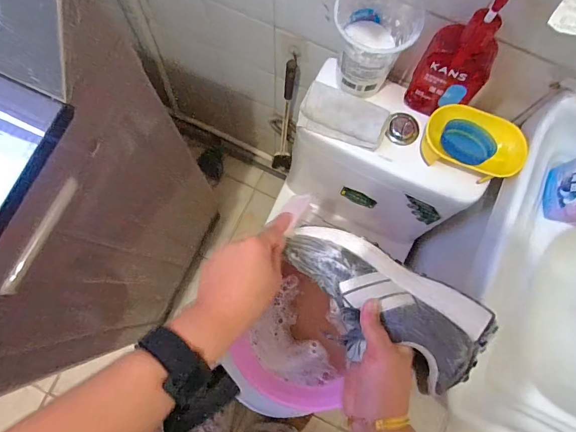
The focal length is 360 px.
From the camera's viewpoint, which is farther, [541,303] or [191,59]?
[191,59]

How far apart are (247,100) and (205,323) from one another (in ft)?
3.18

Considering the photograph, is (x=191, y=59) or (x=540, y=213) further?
(x=191, y=59)

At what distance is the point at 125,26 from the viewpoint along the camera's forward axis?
928 mm

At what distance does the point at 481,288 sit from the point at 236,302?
369 millimetres

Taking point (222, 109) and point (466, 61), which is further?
point (222, 109)

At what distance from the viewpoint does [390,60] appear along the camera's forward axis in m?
0.52

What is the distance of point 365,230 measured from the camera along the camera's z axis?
87.7cm

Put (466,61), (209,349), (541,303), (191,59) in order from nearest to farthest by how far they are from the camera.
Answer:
(209,349)
(466,61)
(541,303)
(191,59)

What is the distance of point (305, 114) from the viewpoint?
603mm

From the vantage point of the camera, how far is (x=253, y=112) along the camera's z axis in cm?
119.8

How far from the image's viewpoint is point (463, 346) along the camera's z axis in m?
0.37

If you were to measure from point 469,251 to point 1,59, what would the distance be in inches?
26.17

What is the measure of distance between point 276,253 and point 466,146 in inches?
13.88

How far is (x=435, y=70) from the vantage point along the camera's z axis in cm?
52.3

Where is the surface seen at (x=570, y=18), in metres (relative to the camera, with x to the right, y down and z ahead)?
(0.211, -0.148, 0.270)

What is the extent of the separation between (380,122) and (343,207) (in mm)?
324

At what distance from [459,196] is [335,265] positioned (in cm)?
35.0

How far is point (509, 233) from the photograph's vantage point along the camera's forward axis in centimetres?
51.9

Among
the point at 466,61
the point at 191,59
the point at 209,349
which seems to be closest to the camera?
the point at 209,349

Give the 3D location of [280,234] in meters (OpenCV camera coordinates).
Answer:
(-0.009, 0.021, 0.417)

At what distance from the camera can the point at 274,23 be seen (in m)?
0.69

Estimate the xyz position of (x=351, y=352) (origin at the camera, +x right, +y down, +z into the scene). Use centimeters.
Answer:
(7.0, 15.1, 39.7)
